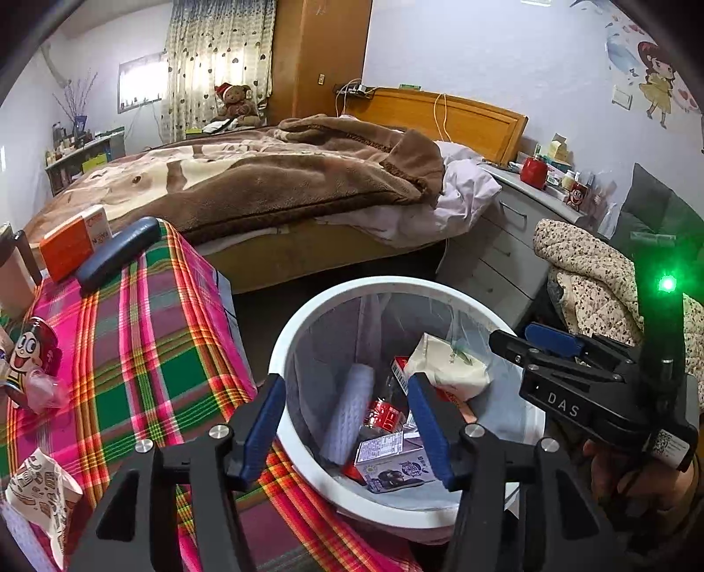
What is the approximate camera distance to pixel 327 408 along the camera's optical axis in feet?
0.935

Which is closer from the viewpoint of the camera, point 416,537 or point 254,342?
point 416,537

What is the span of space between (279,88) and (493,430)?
2525 millimetres

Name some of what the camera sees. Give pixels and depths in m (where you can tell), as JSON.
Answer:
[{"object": "bed", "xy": [264, 185], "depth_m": 0.561}, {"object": "cream paper bag", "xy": [445, 370], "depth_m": 0.261}, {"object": "crumpled printed paper", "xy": [40, 484]}, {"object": "dark case", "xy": [119, 255], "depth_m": 0.250}, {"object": "red cartoon can", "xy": [31, 352]}, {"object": "white trash bin", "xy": [282, 348], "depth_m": 0.205}]

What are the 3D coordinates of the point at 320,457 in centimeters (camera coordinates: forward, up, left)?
(24.0, -14.8, 3.0)

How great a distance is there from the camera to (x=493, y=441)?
0.225ft

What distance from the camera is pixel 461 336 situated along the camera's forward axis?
0.943 feet

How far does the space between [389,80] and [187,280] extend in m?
1.911

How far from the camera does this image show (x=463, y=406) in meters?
0.260

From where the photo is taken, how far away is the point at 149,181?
0.652m

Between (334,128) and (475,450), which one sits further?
(334,128)

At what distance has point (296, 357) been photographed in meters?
0.224

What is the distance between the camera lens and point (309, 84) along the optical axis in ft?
4.711

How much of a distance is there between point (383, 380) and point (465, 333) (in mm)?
111

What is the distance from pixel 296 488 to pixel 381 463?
4.50 inches

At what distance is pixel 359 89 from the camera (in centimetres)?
139.5

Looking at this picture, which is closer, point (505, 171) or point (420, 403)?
point (420, 403)

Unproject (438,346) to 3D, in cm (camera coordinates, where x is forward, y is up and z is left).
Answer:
(29.1, -4.1, -9.9)
